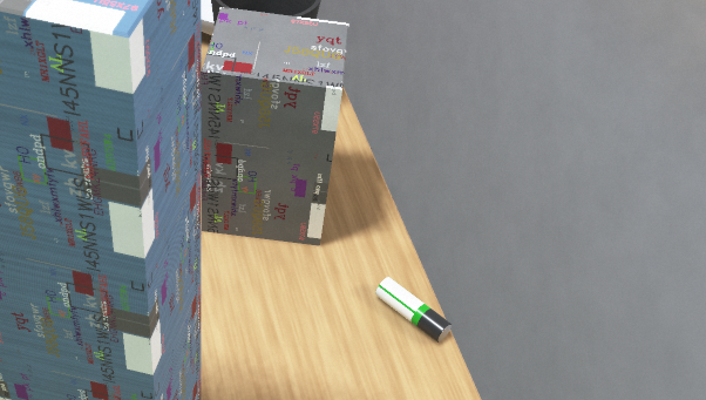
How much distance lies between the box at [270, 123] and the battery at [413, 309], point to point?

about 14.2 cm

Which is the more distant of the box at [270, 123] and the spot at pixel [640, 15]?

the spot at pixel [640, 15]

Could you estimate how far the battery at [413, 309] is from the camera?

about 52.9 cm

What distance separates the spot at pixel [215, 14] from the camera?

about 60.1 cm

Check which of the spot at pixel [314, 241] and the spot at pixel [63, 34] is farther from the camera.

the spot at pixel [314, 241]

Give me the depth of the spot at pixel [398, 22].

about 128.6 cm

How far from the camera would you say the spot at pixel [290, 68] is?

about 48.9 cm

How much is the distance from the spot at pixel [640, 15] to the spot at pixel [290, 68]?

about 38.1 cm

